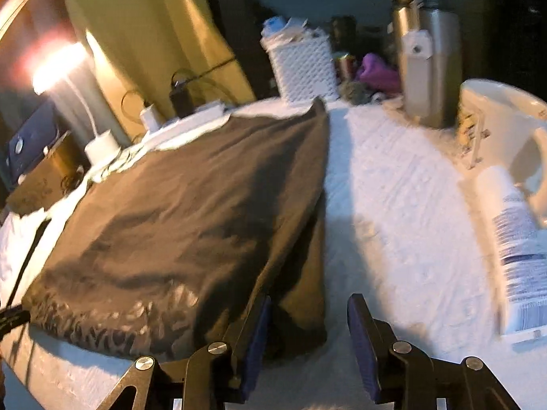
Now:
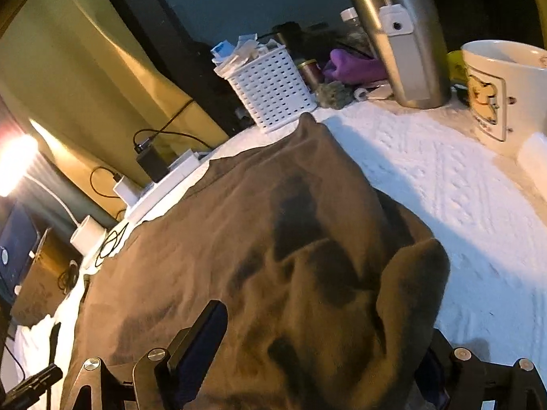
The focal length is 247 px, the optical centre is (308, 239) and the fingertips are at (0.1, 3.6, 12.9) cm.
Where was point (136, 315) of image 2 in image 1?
[122, 216]
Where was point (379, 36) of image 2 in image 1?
[401, 54]
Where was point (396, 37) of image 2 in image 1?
[414, 59]
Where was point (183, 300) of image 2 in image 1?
[166, 210]
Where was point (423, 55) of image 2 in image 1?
[435, 81]
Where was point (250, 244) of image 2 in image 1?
[229, 183]
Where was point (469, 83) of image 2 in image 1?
[459, 113]
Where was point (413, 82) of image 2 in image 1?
[418, 101]
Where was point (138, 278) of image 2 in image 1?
[135, 191]
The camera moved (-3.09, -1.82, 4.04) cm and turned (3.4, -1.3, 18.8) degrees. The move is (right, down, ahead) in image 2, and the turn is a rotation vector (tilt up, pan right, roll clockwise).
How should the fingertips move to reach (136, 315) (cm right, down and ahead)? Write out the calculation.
Same point in image 1: (122, 216)
Lens distortion: too large to triangulate
Depth by eye ≈ 19.1 cm
Right of the camera ≈ -16.9 cm
Down from the camera ≈ 7.5 cm
From the fingertips = (right, down, depth) − fingertips = (-16.9, 7.5, 19.1) − (0.1, 3.6, 12.9) = (-17.0, 3.9, 6.2) cm
Between the fingers? no
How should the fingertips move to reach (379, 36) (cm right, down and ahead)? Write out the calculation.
Same point in image 1: (401, 54)
Lens distortion: too large to triangulate
Depth by eye ≈ 17.3 cm
Right of the camera ≈ 7.0 cm
Down from the camera ≈ -19.9 cm
From the fingertips = (right, down, depth) − fingertips = (7.0, -19.9, 17.3) − (0.1, 3.6, 12.9) = (6.9, -23.5, 4.4) cm
Between the fingers? no
